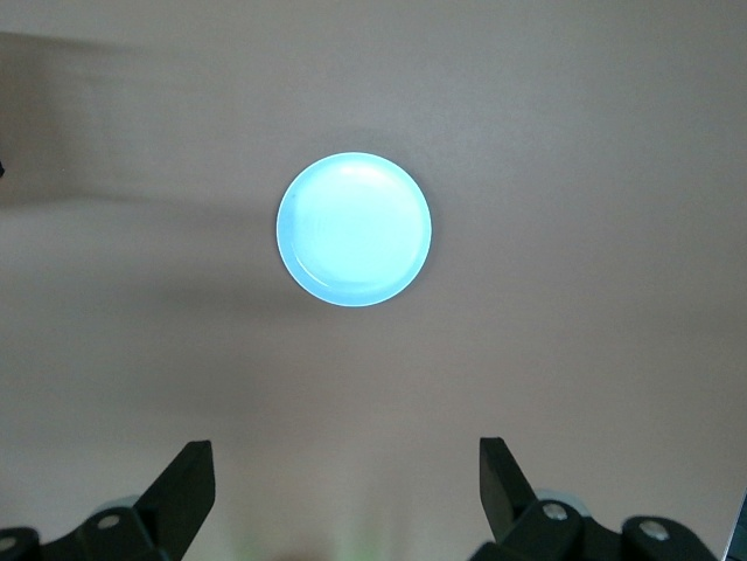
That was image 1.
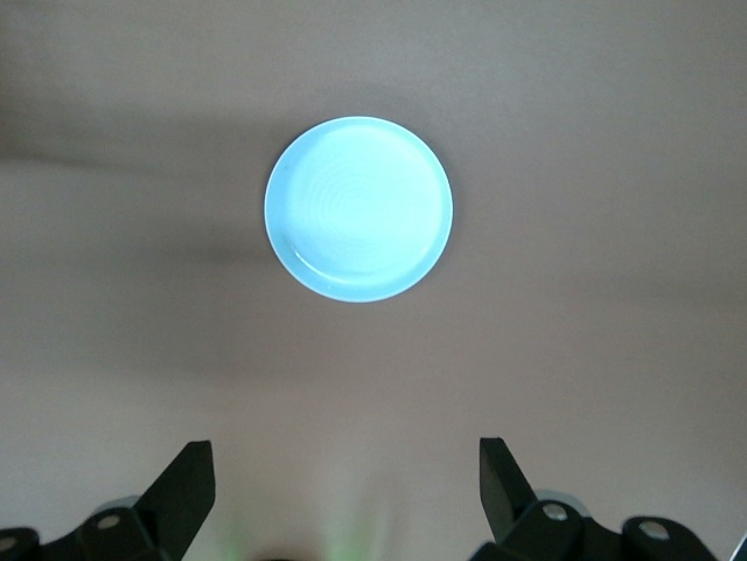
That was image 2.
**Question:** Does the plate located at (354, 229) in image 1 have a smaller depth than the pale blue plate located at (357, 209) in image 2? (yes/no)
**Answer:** no

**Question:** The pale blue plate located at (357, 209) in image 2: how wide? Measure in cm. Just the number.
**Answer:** 18.7

